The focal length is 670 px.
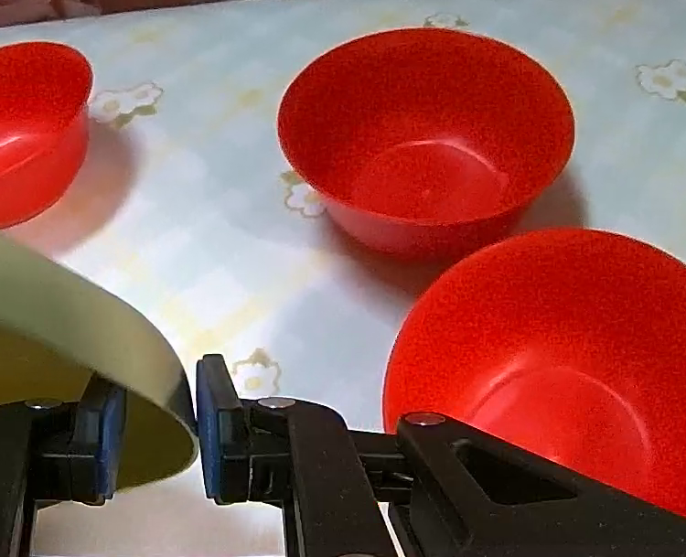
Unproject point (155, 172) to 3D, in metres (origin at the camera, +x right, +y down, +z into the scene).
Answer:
(-0.091, -0.052, 0.324)

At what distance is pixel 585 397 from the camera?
22.7cm

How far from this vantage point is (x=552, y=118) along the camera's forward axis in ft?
0.863

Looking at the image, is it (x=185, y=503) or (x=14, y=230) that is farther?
(x=14, y=230)

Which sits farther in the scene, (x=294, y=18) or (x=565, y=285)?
(x=294, y=18)

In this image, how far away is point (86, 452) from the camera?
0.292 feet

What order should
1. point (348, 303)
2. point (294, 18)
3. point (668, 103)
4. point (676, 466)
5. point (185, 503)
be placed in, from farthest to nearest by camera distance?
point (294, 18) → point (668, 103) → point (348, 303) → point (185, 503) → point (676, 466)

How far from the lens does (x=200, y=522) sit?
21.7 cm

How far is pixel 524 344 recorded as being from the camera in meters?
0.232

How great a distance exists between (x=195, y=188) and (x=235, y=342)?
9.0cm

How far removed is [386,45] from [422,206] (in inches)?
2.86

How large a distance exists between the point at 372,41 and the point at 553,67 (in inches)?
4.79

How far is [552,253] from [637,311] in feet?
0.119

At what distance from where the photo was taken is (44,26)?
1.460ft

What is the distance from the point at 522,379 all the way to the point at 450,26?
0.239 metres

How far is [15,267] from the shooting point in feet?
0.341

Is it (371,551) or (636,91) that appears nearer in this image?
(371,551)

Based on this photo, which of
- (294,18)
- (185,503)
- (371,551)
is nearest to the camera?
(371,551)

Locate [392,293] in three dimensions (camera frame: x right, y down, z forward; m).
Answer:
(0.020, 0.006, 0.271)

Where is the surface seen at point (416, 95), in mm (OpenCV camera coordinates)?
(36, -81, 305)

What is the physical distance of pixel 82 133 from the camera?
29.8 centimetres

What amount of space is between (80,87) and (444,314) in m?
0.207

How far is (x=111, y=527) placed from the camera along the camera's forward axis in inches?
8.48
